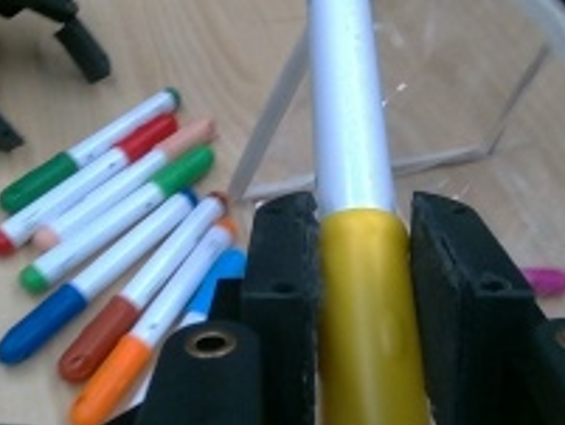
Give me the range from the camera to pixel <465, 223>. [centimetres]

about 8.9 cm

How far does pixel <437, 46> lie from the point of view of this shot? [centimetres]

about 51.0 cm

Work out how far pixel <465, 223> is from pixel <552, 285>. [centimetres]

about 31.8 cm

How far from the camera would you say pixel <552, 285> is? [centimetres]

about 37.1 cm

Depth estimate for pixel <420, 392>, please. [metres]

about 0.086 m

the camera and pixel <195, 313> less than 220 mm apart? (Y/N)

N

